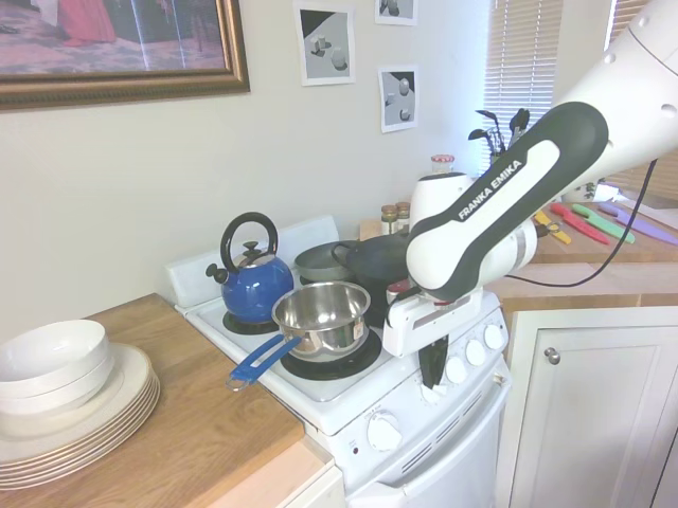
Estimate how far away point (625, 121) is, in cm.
33.8
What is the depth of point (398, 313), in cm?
58.5
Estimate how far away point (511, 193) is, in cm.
39.3
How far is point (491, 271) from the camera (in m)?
0.474
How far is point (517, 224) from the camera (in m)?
0.405
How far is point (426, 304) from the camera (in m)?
0.606
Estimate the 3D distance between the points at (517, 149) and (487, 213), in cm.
6.5
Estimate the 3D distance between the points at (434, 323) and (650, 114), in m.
0.383
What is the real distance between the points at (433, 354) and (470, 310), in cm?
9.7
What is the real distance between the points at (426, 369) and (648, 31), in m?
0.518
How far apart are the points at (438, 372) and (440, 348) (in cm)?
4.3
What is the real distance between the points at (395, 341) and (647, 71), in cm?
41.0
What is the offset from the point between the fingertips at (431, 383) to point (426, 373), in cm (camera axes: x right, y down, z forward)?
-1.2, -2.2, -1.6
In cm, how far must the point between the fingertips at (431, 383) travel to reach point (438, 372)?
3.0
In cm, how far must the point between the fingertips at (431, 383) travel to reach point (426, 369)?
3.7
